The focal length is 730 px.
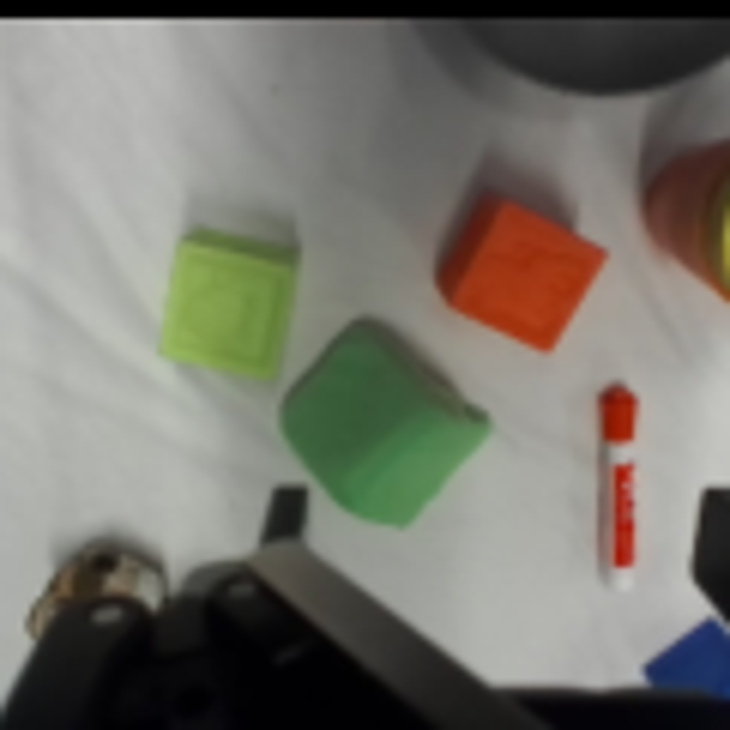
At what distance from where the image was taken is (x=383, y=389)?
0.37 metres

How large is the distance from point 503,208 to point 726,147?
0.10 metres

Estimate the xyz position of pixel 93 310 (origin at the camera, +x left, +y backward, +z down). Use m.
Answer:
(0.143, -0.386, -0.028)

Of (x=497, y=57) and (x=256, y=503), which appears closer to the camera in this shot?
(x=497, y=57)

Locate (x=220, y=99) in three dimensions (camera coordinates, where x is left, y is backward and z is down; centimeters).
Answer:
(7.0, -36.1, -12.8)

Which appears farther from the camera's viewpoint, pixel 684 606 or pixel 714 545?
pixel 684 606

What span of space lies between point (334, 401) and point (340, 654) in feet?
0.97

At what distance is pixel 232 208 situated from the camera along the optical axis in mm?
375

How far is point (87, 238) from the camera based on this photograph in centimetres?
37.6

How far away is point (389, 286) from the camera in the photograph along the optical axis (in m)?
0.39

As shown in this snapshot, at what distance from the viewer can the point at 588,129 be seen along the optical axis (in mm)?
372

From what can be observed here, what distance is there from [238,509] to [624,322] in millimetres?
242

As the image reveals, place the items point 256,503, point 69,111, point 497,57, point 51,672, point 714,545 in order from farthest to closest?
point 256,503
point 69,111
point 497,57
point 714,545
point 51,672

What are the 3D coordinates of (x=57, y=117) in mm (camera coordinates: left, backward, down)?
(149, -360, -120)

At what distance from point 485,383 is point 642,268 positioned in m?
0.10

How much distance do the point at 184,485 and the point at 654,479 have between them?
0.903 feet

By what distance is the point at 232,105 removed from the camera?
362mm

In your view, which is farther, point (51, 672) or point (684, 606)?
point (684, 606)

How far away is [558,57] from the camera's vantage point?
34.3 centimetres

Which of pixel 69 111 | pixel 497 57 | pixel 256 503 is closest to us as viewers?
pixel 497 57

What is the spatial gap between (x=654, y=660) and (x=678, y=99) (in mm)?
337

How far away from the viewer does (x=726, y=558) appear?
5.29 inches

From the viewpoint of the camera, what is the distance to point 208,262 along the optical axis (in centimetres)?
33.5
